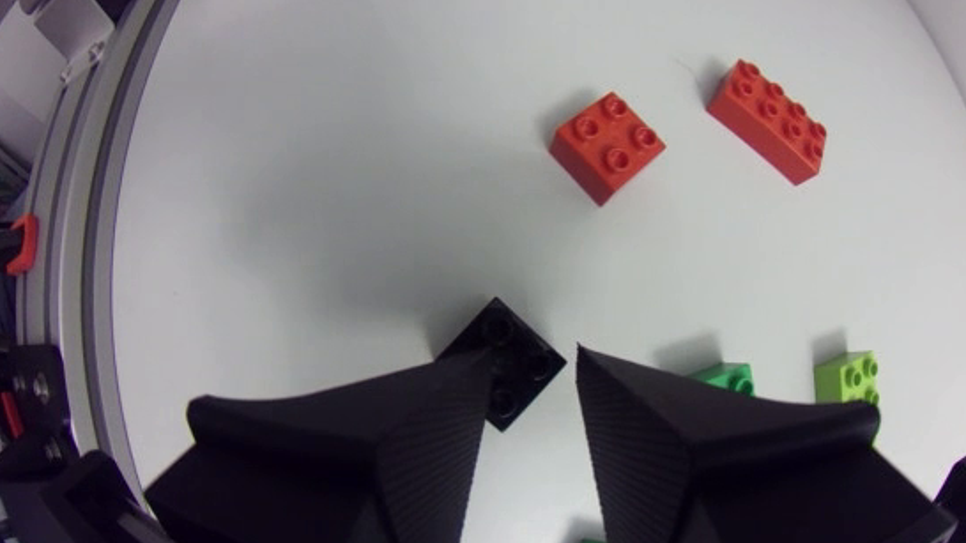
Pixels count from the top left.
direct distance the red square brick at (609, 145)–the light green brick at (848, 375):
151mm
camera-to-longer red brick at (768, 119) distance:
160mm
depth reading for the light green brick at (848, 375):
139mm
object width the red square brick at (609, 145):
36mm
